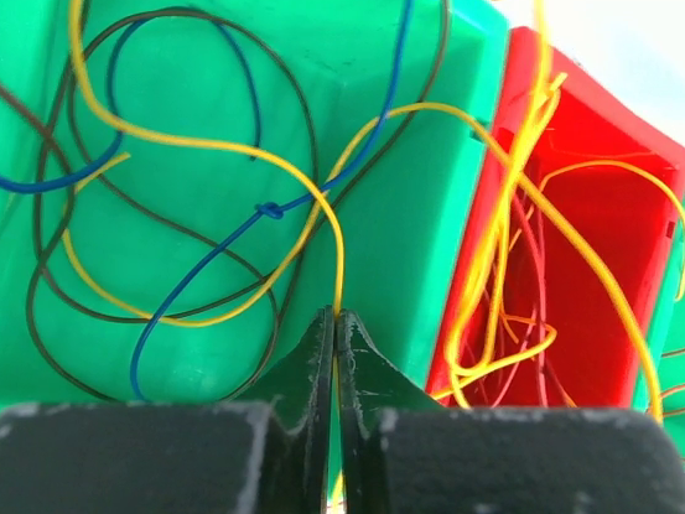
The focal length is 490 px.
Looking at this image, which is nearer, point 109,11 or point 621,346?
point 109,11

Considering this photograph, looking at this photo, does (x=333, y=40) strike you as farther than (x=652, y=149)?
No

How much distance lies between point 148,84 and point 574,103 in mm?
143

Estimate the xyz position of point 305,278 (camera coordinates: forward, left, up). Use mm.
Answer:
(190, 15, -8)

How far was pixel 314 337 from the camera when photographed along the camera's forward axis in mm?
117

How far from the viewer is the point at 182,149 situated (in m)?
0.167

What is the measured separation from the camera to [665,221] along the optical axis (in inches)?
7.96

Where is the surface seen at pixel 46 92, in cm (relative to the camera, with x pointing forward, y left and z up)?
(13.5, 8.3, 4.6)

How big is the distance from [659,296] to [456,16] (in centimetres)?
15.1

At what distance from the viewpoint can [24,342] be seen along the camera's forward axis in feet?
0.491

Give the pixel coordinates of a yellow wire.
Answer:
(340, 259)

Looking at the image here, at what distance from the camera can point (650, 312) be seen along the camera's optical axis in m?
0.204

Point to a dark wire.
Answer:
(307,104)

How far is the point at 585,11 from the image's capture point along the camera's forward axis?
0.261 meters

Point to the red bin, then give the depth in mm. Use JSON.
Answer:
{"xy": [615, 228], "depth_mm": 217}

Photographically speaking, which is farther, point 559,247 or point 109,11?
point 559,247

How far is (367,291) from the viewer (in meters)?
0.154

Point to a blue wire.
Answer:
(187, 278)

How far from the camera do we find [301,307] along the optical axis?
18.9cm

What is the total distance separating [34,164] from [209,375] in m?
0.094
